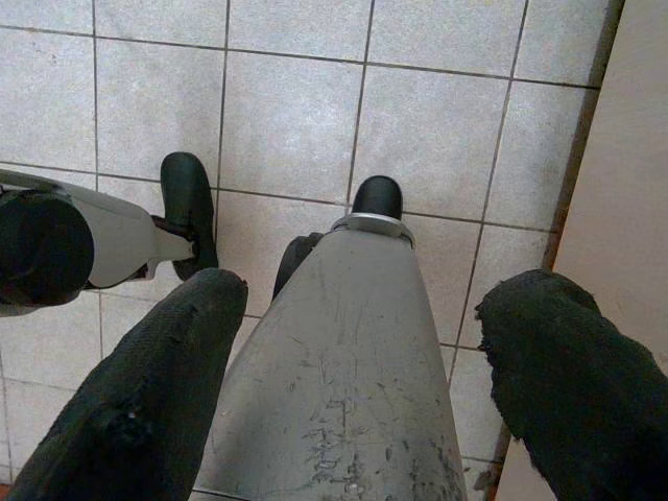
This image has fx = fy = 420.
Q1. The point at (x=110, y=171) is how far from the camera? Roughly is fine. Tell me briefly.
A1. Maybe 25in.

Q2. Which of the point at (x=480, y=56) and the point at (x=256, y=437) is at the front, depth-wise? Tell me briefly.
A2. I'd say the point at (x=256, y=437).

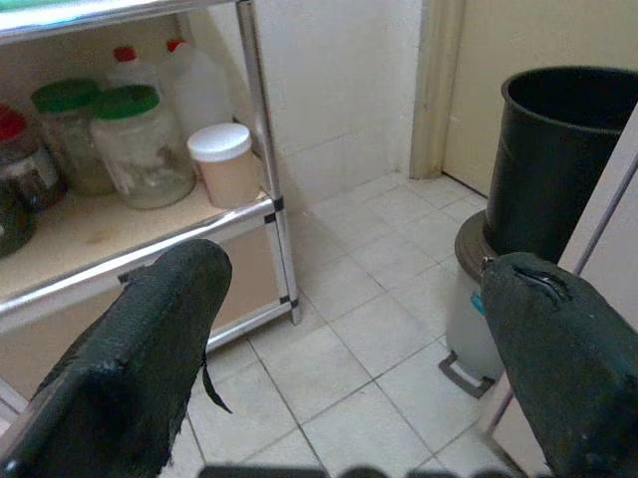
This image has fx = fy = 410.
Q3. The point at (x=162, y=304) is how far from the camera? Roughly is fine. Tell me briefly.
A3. Maybe 3in.

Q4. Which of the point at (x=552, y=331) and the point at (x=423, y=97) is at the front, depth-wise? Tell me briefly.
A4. I'd say the point at (x=552, y=331).

